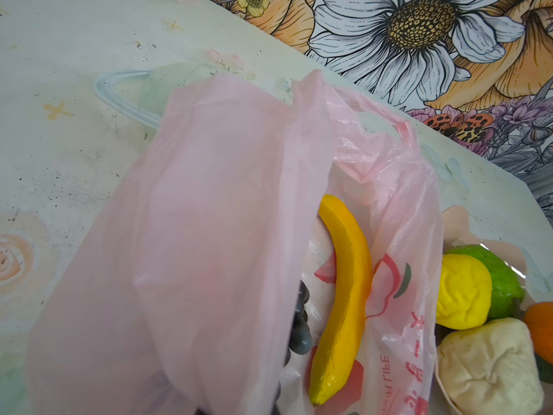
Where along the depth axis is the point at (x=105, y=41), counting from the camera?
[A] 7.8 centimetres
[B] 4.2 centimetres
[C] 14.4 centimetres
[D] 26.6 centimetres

D

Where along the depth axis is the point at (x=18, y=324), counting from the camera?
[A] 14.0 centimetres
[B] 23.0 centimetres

A

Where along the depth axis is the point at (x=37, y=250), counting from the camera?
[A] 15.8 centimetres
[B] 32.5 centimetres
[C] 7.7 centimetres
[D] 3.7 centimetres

A

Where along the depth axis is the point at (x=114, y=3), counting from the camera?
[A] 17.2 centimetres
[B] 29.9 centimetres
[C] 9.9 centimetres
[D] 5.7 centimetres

B

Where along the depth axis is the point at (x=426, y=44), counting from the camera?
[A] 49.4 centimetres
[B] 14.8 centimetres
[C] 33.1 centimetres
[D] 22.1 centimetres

A

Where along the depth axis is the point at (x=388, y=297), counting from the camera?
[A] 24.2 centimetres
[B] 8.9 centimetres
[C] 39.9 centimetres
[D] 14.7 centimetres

A

